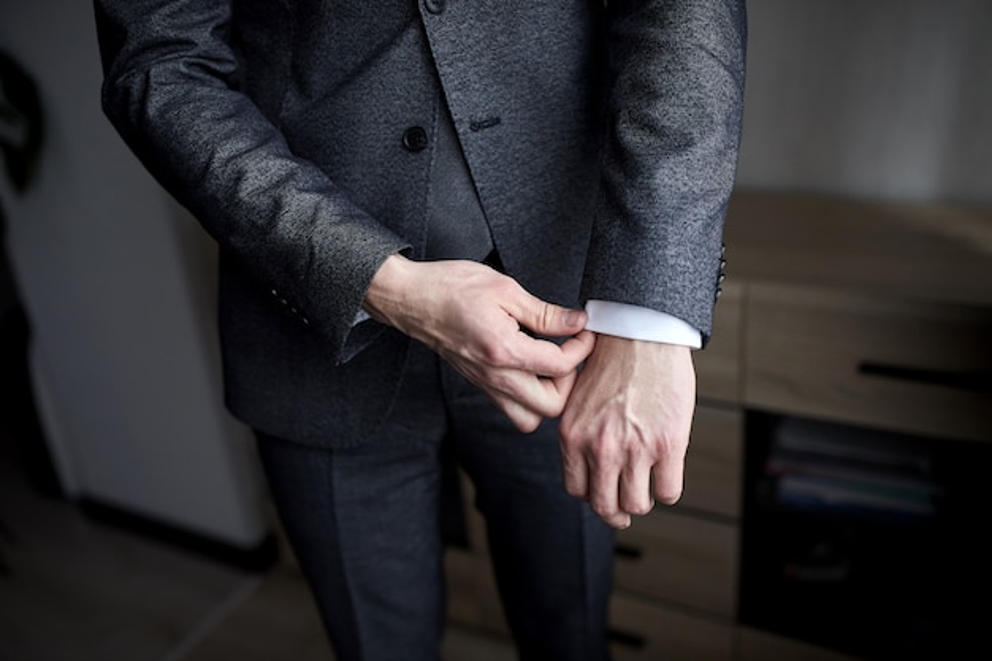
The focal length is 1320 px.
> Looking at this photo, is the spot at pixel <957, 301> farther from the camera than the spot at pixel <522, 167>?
yep
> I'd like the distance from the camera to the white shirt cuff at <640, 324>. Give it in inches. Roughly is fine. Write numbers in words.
thirty-eight inches
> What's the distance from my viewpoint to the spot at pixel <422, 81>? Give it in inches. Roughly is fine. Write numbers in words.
forty-one inches
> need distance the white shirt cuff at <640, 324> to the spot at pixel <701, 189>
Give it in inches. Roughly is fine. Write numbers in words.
four inches
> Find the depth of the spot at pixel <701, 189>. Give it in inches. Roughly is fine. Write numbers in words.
thirty-eight inches
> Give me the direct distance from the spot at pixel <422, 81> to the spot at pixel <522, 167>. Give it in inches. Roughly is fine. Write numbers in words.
four inches
